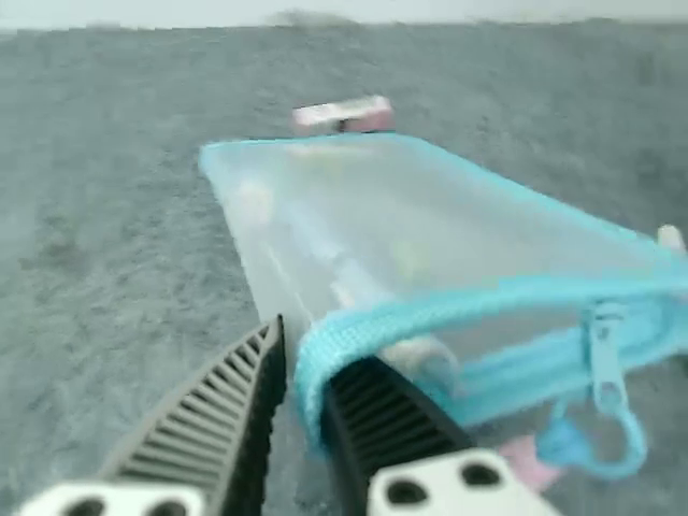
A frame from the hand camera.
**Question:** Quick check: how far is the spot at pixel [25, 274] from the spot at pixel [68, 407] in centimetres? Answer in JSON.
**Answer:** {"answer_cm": 6.9}

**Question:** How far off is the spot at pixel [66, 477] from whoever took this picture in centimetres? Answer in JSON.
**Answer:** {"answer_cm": 17.6}

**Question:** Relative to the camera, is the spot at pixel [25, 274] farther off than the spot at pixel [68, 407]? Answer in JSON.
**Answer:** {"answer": true}

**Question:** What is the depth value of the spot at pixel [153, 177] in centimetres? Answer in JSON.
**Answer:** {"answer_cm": 25.9}

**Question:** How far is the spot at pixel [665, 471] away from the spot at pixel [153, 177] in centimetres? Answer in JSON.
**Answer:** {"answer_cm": 27.0}

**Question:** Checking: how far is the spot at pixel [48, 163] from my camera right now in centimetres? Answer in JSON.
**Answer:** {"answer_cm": 25.8}

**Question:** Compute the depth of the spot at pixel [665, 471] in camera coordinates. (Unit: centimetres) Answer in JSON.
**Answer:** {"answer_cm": 19.3}

